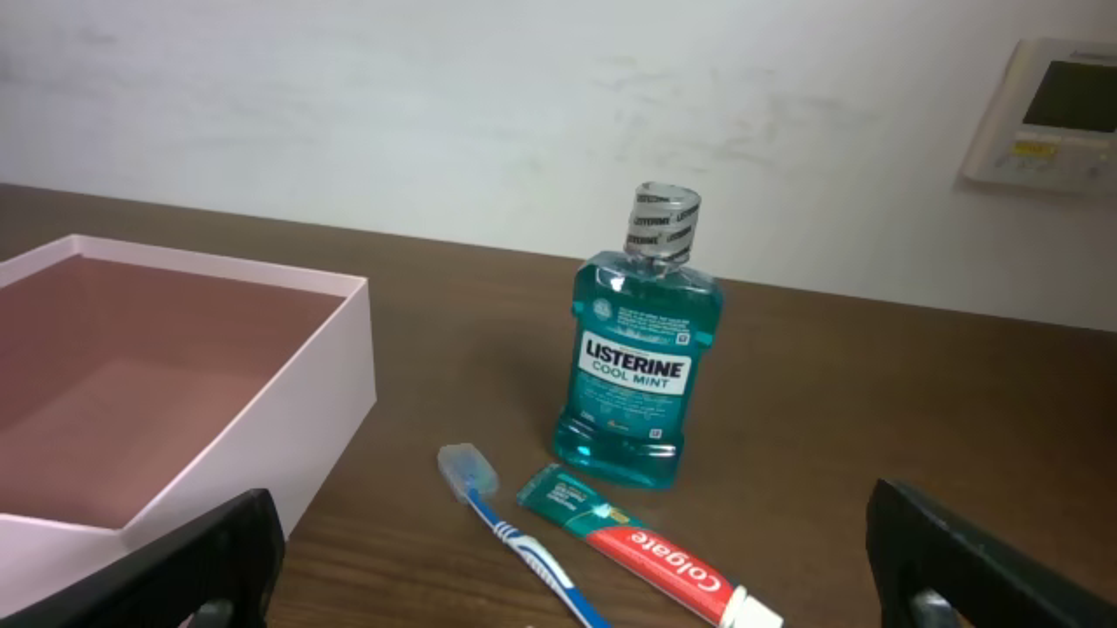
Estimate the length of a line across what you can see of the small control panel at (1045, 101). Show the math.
Physical size: about 13.3 cm
Opposite edges: (1039, 187), (1051, 39)
Apparent size = sqrt((1051 - 1039)^2 + (187 - 39)^2) = 148 px
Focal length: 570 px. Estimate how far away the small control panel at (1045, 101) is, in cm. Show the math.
Distance from the camera = focal length * physical size / apparent size = 570 * 13.3 / 148 = 51.2 cm
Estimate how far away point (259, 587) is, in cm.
8.9
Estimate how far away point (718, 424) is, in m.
0.401
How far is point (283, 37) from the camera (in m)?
0.557
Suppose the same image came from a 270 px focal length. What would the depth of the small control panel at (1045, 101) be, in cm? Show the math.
Distance from the camera = focal length * physical size / apparent size = 270 * 13.3 / 148 = 24.3 cm
